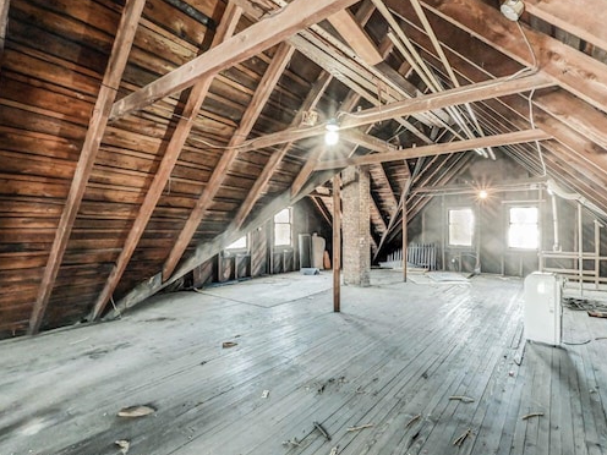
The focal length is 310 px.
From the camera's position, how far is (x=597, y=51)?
1296 millimetres

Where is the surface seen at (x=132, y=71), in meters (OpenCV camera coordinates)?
(-1.64, -1.52, 3.19)

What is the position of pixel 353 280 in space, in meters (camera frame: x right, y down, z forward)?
(1.28, 1.34, 7.82)

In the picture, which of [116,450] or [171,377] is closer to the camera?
[116,450]

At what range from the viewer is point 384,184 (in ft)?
28.9

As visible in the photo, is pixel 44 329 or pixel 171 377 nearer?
pixel 171 377

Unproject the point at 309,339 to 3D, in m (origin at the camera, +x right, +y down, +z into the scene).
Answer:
(0.10, 1.51, 4.25)

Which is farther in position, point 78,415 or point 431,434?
point 78,415

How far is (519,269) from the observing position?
8.92m

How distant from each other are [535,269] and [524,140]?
7245 mm

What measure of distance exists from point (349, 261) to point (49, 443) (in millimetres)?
6252

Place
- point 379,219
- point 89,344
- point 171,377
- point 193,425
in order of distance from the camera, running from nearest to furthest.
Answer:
point 193,425 → point 171,377 → point 89,344 → point 379,219

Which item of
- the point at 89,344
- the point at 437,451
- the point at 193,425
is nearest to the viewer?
the point at 437,451

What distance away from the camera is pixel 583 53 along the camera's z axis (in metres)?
1.29

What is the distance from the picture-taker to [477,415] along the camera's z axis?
8.03 ft

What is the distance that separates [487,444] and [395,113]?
9.33ft

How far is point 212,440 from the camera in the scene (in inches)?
91.4

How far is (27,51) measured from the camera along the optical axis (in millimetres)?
2706

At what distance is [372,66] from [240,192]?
320 centimetres

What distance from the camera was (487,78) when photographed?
2439mm

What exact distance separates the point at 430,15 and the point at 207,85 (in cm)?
215

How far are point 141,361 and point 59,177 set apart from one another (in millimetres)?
2172

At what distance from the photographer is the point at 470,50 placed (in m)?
2.17
